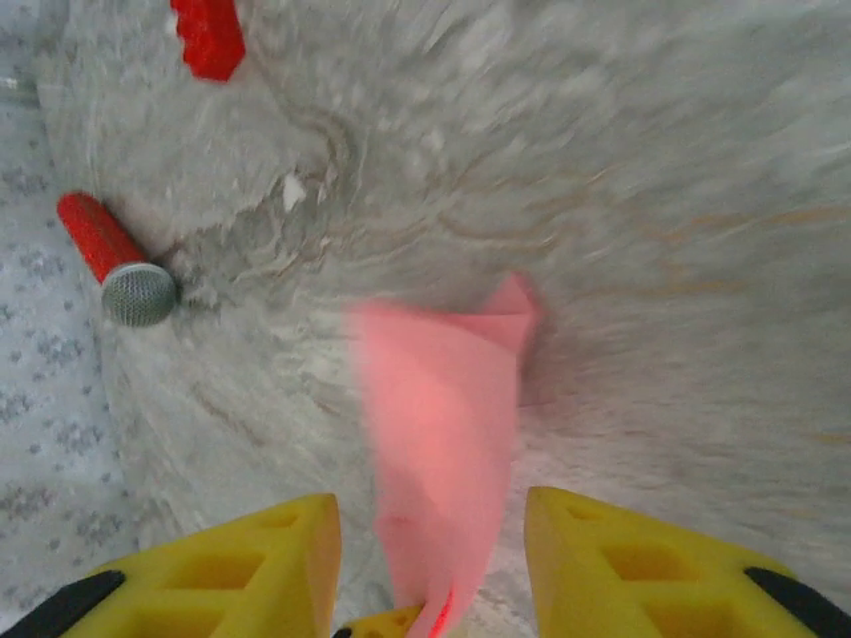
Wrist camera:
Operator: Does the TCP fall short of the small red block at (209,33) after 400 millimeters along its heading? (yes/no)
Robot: no
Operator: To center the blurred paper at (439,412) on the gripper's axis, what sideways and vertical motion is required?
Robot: right 4 millimeters and down 53 millimeters
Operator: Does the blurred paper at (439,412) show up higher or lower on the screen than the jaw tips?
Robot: higher
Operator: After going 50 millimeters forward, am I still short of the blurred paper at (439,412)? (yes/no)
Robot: yes
